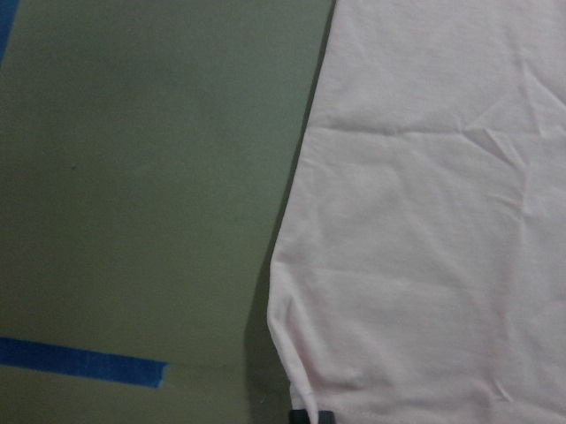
1. How much distance lies between the surface at x=361, y=145 and the surface at x=538, y=12, point to point, in metres?
It's about 0.117m.
2. What distance separates the surface at x=1, y=258 from the surface at x=32, y=367, in metres?
0.045m or so.
3. Camera distance of the surface at x=538, y=12, in metres?
I'd say 0.204m.
